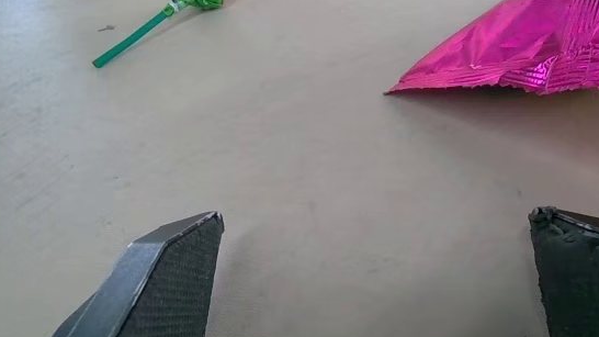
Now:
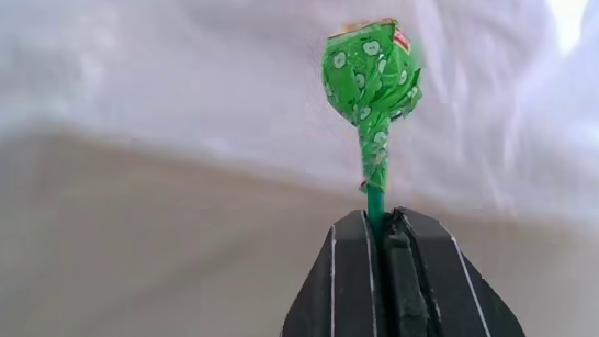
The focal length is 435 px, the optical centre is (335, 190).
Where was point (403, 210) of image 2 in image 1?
on the gripper
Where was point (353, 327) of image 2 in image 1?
on the gripper
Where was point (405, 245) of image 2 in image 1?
on the gripper
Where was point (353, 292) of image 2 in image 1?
on the gripper
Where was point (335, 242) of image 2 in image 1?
on the gripper
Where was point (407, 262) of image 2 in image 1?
on the gripper
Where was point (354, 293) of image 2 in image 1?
on the gripper
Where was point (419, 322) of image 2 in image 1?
on the gripper
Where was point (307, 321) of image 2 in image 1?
on the gripper
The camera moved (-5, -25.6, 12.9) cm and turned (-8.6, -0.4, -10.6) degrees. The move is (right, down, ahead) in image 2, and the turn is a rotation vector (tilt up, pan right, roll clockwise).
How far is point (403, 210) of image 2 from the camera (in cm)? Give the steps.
Match in image 1: it moves with the camera, so can't triangulate
Depth ≈ 9.5 cm
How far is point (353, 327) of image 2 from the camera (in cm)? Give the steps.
Match in image 1: it moves with the camera, so can't triangulate
Depth ≈ 6.0 cm
